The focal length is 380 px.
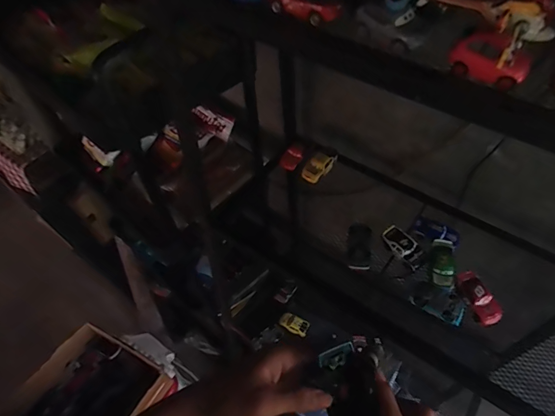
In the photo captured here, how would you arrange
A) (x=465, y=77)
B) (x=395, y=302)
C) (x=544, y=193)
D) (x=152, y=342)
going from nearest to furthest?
1. (x=465, y=77)
2. (x=544, y=193)
3. (x=395, y=302)
4. (x=152, y=342)

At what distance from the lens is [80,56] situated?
50.8 centimetres

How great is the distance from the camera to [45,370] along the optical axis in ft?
3.02

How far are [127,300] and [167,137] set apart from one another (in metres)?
0.88

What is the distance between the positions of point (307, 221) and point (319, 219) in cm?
2.8

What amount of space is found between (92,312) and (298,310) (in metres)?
0.91

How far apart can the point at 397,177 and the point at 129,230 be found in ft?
2.28

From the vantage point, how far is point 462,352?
0.79m

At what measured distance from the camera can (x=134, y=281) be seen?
126.2 cm

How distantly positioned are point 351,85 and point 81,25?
39.8 centimetres

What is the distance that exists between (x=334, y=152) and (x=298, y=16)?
370 mm

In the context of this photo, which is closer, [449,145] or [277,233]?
[449,145]

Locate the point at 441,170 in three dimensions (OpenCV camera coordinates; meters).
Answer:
(0.262, -0.060, 0.579)

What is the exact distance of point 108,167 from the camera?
805 mm

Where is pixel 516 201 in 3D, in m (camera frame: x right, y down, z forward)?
(0.361, -0.010, 0.537)

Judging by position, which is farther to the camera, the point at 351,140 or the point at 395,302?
the point at 395,302

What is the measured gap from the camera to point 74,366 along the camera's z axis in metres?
0.96

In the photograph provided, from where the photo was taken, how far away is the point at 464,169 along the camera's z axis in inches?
21.70

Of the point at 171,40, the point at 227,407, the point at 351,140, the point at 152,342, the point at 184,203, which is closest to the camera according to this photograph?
the point at 227,407

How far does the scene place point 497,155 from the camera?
1.657 ft

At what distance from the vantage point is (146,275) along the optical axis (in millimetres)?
1181

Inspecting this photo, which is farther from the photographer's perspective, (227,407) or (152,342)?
(152,342)

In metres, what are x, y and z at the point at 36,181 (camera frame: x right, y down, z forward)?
(-0.567, -0.062, 0.950)
